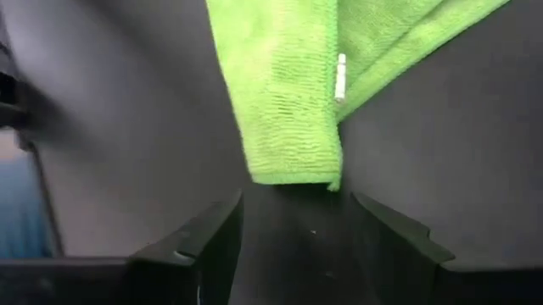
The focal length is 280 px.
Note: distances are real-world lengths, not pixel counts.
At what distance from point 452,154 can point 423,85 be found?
3.9 centimetres

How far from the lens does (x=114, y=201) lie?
0.639ft

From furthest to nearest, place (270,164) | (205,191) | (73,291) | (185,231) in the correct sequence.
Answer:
(205,191) → (270,164) → (185,231) → (73,291)

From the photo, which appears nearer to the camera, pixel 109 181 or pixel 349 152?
pixel 349 152

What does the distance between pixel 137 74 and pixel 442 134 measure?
21.3 centimetres

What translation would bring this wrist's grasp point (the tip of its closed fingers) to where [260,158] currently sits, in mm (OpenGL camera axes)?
(-16, 16, -20)

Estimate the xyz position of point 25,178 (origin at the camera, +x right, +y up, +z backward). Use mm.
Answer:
(-202, -20, -224)

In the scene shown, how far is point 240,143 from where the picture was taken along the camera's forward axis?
179mm

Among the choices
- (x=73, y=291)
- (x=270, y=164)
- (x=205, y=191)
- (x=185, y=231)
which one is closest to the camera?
(x=73, y=291)

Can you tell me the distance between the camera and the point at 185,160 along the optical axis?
18.6 centimetres

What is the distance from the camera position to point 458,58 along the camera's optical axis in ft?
0.47

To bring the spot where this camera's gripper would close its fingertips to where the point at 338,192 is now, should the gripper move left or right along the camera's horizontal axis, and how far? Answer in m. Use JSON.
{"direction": "right", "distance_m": 0.025}

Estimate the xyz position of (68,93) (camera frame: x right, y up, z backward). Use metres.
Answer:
(-0.173, 0.051, -0.231)

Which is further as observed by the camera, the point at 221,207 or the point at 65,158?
the point at 65,158

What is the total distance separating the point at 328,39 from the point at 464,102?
78mm

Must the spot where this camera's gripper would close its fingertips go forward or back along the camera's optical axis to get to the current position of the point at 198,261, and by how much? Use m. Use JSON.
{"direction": "back", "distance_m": 0.048}

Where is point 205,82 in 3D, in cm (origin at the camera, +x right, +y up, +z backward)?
(-4.7, 5.0, -19.5)

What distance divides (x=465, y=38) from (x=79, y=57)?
11.24 inches

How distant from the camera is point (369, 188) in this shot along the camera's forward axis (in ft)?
0.47

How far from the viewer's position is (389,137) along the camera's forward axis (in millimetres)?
148

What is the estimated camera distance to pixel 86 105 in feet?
0.73

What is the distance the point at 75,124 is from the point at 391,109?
9.31 inches

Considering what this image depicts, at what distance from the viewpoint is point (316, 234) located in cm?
14.6

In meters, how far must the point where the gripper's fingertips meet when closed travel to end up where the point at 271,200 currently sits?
0.05

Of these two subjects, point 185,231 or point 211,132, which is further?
point 211,132

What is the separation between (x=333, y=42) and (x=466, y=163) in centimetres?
8.8

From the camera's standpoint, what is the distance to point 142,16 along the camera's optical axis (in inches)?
8.88
